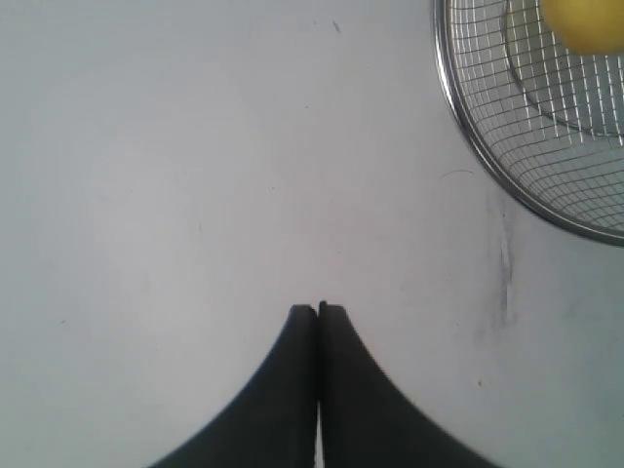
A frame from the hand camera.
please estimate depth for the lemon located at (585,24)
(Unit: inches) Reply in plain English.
Seen from the camera, the lemon located at (585,24) lies at a depth of 7 inches.
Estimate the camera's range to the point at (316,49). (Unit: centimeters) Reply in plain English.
The estimated depth of the point at (316,49) from the camera is 24 centimeters.
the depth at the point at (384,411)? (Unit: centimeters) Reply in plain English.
The depth of the point at (384,411) is 7 centimeters.
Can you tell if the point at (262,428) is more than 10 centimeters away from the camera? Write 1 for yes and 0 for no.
0
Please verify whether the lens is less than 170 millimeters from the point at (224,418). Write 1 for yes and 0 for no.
1
